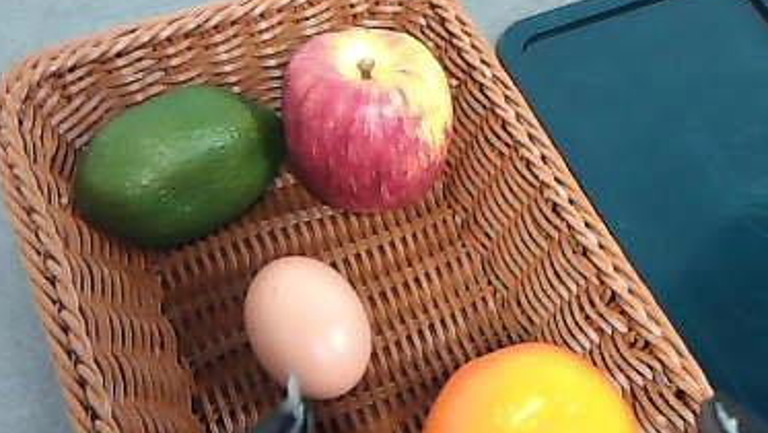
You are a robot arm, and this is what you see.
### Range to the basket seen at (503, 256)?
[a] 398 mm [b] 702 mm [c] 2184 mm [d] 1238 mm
[a] 398 mm

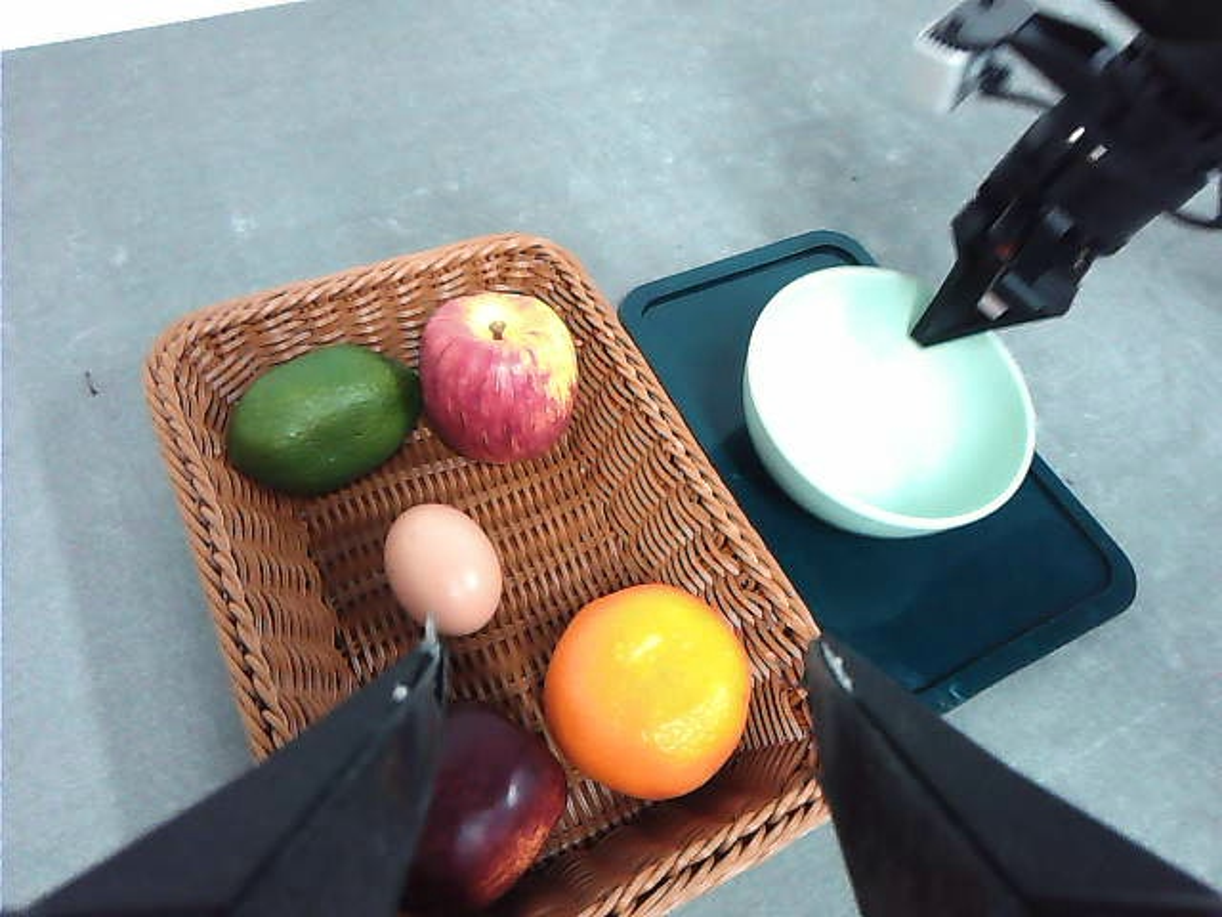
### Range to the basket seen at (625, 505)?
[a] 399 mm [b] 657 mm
[a] 399 mm

